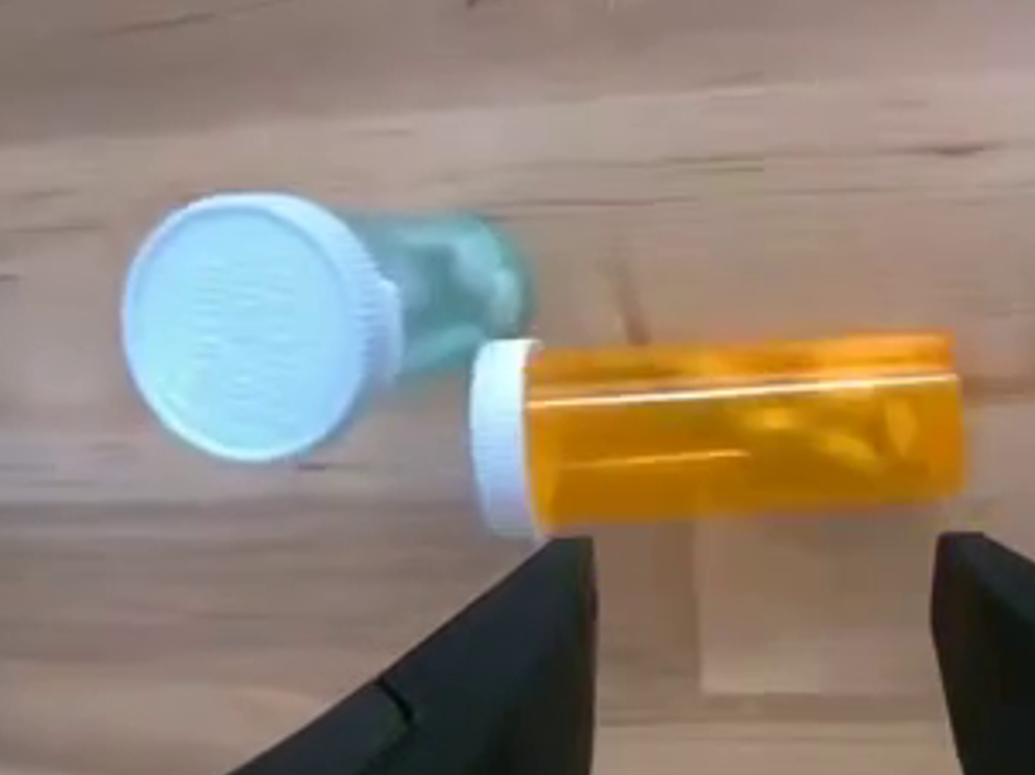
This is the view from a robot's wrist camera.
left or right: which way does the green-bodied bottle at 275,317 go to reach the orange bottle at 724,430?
Right
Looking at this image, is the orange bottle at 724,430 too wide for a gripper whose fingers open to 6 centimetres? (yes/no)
No
